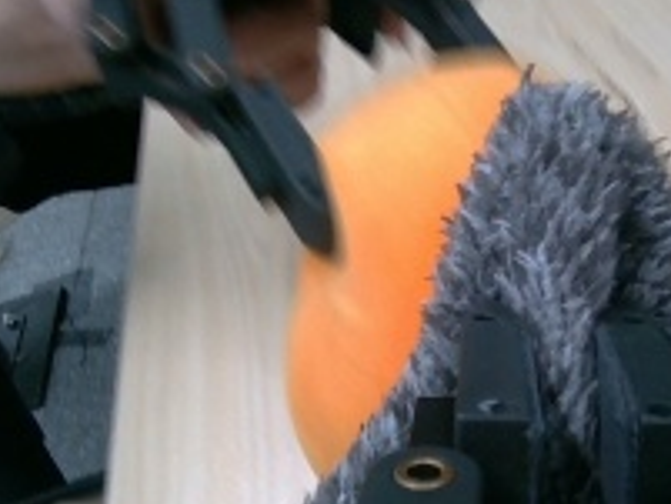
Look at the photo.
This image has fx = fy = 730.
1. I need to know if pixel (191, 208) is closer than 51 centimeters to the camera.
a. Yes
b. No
a
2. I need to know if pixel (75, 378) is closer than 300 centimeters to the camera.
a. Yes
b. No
a
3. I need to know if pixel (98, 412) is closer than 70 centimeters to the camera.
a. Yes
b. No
b
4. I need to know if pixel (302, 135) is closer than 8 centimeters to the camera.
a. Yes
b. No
b
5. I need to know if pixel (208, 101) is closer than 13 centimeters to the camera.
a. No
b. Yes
a
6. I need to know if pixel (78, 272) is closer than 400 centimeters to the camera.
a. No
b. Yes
b
